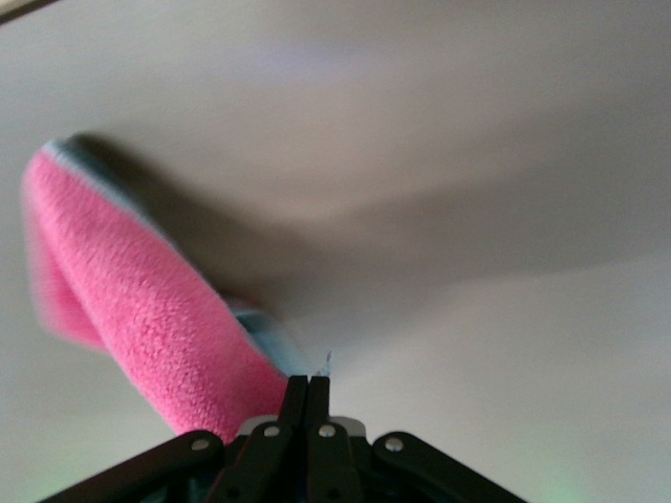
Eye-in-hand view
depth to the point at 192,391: 5.9 in
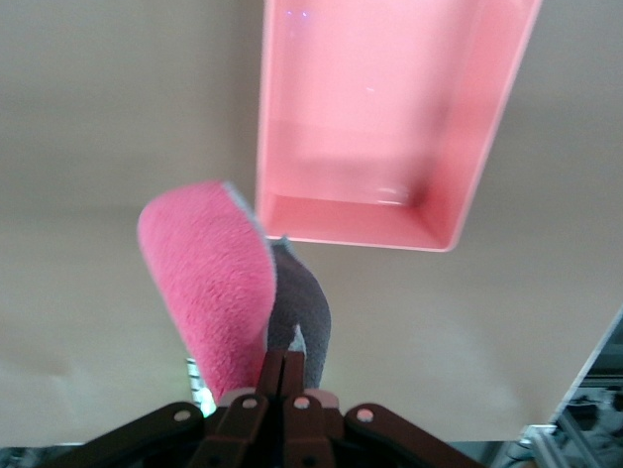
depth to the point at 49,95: 17.9 in
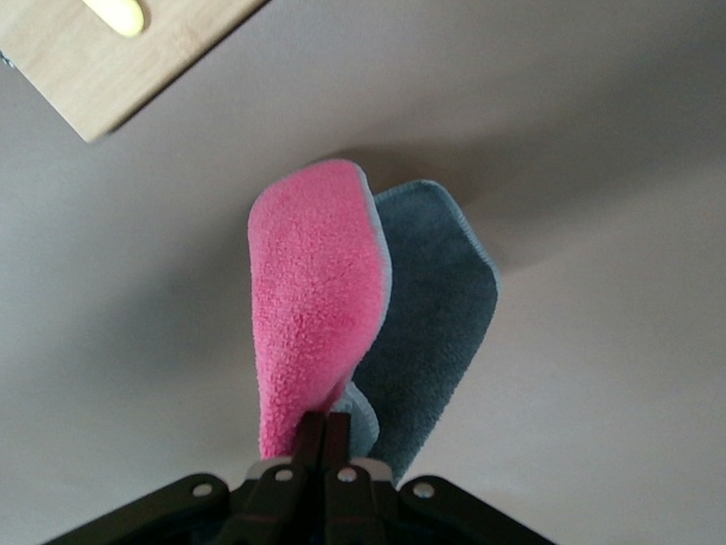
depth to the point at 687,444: 16.1 in
